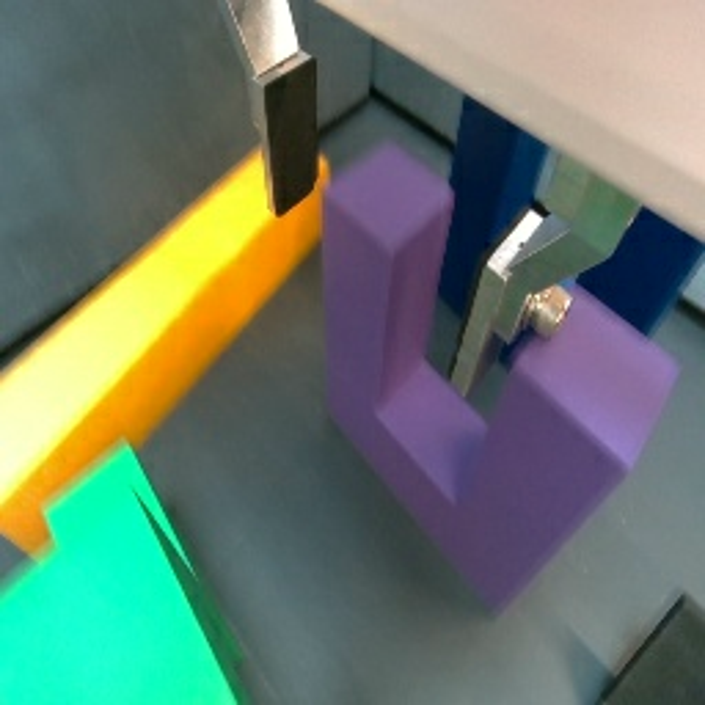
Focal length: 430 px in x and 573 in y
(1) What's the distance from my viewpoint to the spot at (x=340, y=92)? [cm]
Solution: 32.1 centimeters
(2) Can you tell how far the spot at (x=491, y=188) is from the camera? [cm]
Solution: 19.1 centimeters
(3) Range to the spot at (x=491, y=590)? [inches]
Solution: 6.4 inches
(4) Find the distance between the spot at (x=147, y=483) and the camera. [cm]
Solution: 14.8 centimeters
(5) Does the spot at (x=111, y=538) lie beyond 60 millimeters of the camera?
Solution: yes
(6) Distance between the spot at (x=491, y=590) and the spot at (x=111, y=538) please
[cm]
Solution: 13.5 centimeters
